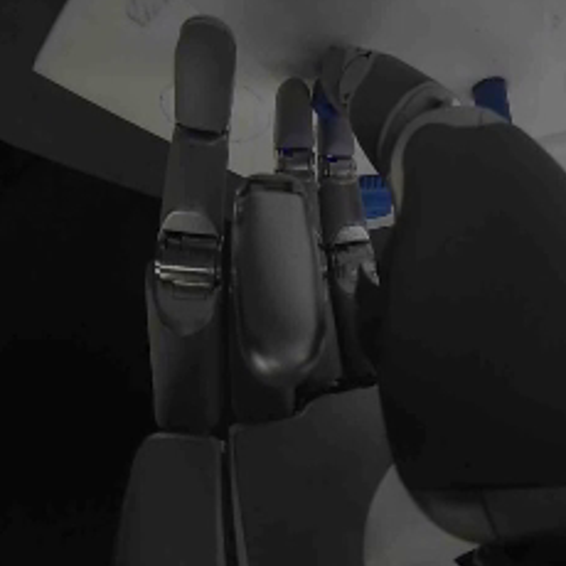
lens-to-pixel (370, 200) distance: 0.26 meters
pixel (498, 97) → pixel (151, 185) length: 0.29 meters
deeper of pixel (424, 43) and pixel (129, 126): pixel (129, 126)
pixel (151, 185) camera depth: 0.30 meters
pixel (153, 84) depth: 0.15 meters
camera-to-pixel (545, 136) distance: 0.17 meters
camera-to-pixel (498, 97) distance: 0.11 meters
